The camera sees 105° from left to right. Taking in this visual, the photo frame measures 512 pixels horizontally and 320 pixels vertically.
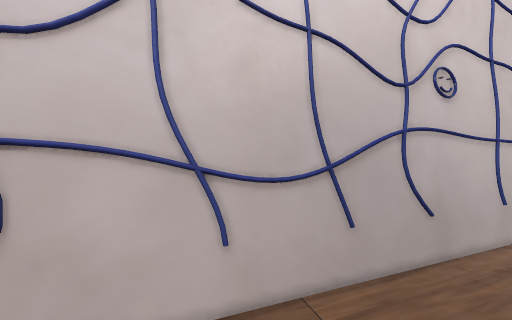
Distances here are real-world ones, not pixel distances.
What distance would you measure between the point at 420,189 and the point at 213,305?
0.85 meters

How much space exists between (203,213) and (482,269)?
0.98 m

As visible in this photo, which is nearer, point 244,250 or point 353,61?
point 244,250

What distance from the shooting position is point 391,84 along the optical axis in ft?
2.61

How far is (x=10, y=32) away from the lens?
1.480 feet

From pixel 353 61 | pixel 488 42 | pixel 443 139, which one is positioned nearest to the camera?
pixel 353 61

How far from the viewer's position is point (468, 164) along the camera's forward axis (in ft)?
2.90

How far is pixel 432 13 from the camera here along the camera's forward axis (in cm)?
93.8

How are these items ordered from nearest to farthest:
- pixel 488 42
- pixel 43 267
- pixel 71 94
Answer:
1. pixel 43 267
2. pixel 71 94
3. pixel 488 42

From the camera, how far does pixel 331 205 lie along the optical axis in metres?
0.65

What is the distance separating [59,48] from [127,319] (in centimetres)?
66.4

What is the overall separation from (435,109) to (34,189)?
1.37 meters

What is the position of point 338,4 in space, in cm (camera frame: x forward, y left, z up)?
(76.6, -32.0, 60.3)

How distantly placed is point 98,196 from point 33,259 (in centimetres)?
16.8

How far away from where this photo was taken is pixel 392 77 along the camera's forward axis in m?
0.81

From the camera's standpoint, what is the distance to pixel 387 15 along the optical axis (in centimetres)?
84.2

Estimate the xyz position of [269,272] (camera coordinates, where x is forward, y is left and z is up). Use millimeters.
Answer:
(565, -39, -322)

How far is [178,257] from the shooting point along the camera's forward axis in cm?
50.2

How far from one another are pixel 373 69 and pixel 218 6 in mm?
606

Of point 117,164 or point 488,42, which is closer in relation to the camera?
point 117,164

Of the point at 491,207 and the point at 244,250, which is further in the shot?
the point at 491,207

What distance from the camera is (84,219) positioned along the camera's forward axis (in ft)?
1.49

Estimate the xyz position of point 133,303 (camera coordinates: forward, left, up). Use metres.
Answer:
(0.463, 0.287, -0.336)
